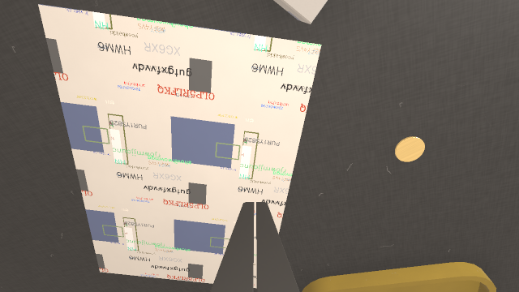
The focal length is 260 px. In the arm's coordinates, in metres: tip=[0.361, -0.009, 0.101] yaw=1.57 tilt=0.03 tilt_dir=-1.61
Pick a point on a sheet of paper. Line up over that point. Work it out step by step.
Sheet of paper: at (176, 134)
Where the gripper would land: (260, 116)
Offset right in the image ≈ -0.076 m
Offset up in the image ≈ -0.018 m
Image right, in the arm's axes = (cos(yaw), sin(yaw)) = (cos(1.57), sin(1.57)) = (0.001, 1.000)
Image up, in the arm's axes = (-sin(yaw), cos(yaw)) = (-1.000, 0.001)
Move = offset right × image right + offset up × image up = -0.076 × (0.001, 1.000) + (-0.018) × (-1.000, 0.001) = (0.018, -0.076) m
New position = tip + move = (0.361, -0.009) + (0.018, -0.076) = (0.379, -0.085) m
Length of the move = √(0.018² + (-0.076)²) = 0.078 m
Lined up before the move (within 0.02 m)? 0.078 ≥ 0.02, so no
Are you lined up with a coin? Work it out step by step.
Coin: at (409, 148)
Where the gripper would land: (260, 116)
Offset right in the image ≈ 0.135 m
Offset up in the image ≈ -0.028 m
Image right, in the arm's axes = (cos(yaw), sin(yaw)) = (cos(1.57), sin(1.57)) = (0.001, 1.000)
Image up, in the arm's axes = (-sin(yaw), cos(yaw)) = (-1.000, 0.001)
Move = offset right × image right + offset up × image up = 0.135 × (0.001, 1.000) + (-0.028) × (-1.000, 0.001) = (0.028, 0.135) m
New position = tip + move = (0.361, -0.009) + (0.028, 0.135) = (0.389, 0.126) m
Length of the move = √(0.028² + 0.135²) = 0.138 m
Lined up (within 0.02 m)? 0.138 ≥ 0.02, so no
